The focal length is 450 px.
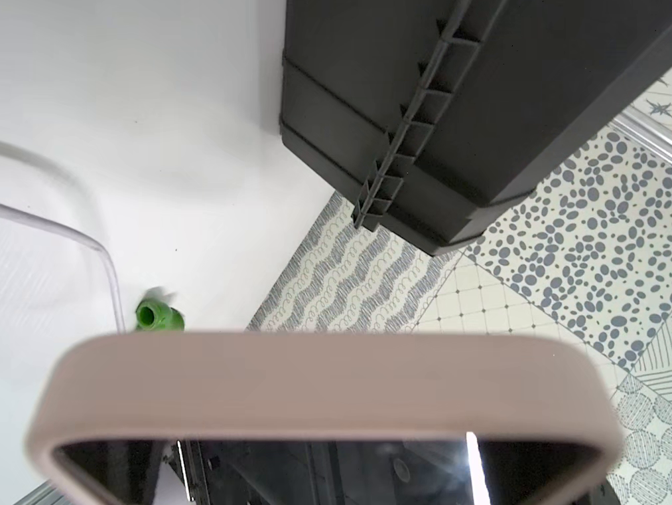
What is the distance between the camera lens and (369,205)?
0.321m

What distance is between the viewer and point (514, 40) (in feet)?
0.598

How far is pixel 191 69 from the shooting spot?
0.212 meters

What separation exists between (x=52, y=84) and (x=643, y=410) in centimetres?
91.8

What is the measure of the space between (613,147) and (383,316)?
1.555ft

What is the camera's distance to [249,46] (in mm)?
247

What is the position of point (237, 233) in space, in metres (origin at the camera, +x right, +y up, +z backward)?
(-0.096, 0.018, -0.424)

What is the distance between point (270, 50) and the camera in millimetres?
270

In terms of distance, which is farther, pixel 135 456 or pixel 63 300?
pixel 63 300

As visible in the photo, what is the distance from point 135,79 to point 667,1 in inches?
7.72

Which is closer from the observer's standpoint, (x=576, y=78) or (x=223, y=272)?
(x=576, y=78)

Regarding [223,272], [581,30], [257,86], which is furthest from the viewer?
[223,272]

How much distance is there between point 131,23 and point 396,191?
7.33 inches

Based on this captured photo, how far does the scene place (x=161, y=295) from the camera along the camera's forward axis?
1.158 feet

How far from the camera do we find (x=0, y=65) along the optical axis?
13.0 cm

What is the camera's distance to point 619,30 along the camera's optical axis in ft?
0.520

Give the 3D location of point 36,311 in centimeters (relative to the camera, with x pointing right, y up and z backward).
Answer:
(-15.0, -2.7, -21.9)

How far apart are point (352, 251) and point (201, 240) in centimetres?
45.4

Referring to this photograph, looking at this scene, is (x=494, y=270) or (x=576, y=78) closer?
(x=576, y=78)

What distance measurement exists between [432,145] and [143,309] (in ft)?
0.760

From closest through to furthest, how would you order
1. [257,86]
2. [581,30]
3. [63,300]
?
1. [581,30]
2. [63,300]
3. [257,86]

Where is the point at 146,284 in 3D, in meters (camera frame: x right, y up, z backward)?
(-0.136, -0.021, -0.314)

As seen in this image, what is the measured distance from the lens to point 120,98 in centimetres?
18.3
